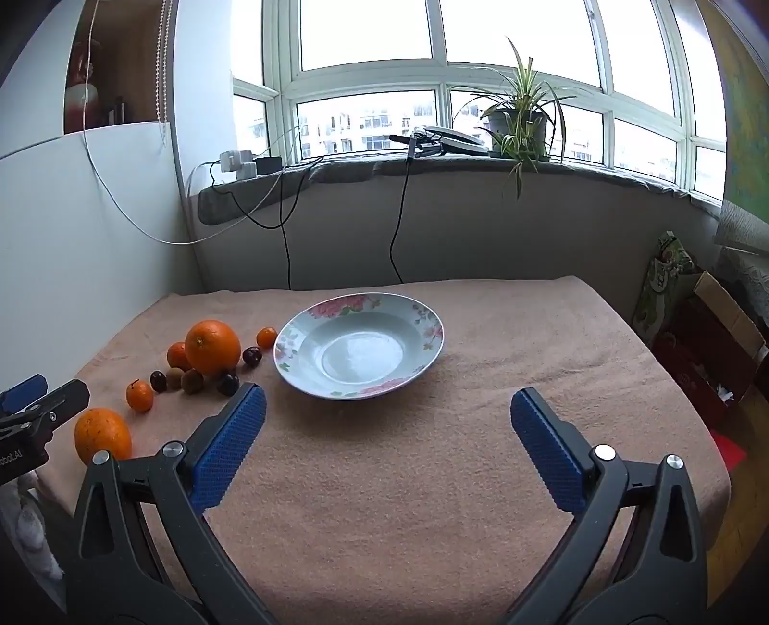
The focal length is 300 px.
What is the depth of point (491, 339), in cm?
32.5
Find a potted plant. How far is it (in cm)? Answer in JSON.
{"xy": [519, 118], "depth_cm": 38.3}
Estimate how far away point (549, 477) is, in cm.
6.9
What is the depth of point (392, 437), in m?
0.220
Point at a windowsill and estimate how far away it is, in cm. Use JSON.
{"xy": [217, 209], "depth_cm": 55.4}
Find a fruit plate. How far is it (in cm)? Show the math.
Pixel: (359, 345)
Endpoints: (274, 359), (443, 332)
Apparent size = sqrt((443 - 274)^2 + (359 - 332)^2) = 171 px
Physical size: about 17.1 cm
Depth = focal length * physical size / apparent size = 300 * 17.1 / 171 = 30.0 cm
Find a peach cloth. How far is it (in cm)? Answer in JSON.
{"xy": [404, 506], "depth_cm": 16.6}
